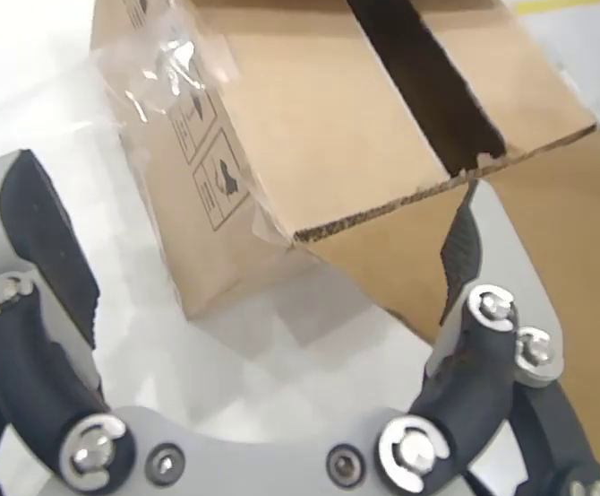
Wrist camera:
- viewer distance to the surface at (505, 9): 34.2 cm
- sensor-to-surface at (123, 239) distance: 29.6 cm
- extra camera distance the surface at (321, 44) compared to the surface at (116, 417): 14.9 cm
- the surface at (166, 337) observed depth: 29.1 cm
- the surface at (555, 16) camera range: 254.7 cm
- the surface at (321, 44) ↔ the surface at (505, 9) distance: 22.6 cm
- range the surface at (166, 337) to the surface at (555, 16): 318.4 cm
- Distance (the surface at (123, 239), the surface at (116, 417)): 25.2 cm
